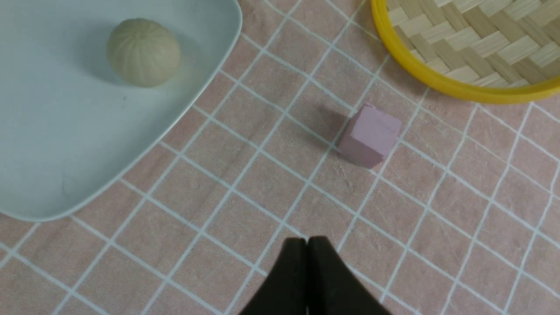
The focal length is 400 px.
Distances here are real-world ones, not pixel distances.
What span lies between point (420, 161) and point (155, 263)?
230 millimetres

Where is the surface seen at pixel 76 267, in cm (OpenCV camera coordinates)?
(-14.5, 7.1, 27.2)

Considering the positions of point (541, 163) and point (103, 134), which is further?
point (541, 163)

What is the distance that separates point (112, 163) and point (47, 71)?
0.090m

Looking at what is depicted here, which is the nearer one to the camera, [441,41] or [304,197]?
[304,197]

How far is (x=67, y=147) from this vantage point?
0.952 feet

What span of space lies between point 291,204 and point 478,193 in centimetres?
16.7

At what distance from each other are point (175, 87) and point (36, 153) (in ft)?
0.361

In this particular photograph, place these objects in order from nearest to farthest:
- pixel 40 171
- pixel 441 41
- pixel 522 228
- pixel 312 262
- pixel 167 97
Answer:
pixel 312 262 → pixel 40 171 → pixel 167 97 → pixel 522 228 → pixel 441 41

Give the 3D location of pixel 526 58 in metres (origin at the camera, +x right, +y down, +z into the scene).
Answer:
(0.214, -0.096, 0.358)

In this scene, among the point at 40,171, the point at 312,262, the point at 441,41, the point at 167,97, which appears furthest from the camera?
the point at 441,41

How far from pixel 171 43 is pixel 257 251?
0.167 metres

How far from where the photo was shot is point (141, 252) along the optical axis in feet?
0.929

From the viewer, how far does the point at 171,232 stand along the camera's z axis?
29.1cm

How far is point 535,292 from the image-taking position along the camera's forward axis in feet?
1.087

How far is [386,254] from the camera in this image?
31.7cm

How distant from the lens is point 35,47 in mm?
307

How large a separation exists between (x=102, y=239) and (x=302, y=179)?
0.503 feet

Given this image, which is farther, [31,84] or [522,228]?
[522,228]

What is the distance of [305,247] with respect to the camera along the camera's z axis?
10.7 cm

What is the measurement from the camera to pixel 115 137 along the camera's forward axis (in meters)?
0.299

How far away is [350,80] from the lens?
35.6 cm

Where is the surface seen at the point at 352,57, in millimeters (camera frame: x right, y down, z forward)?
(59, -99, 364)
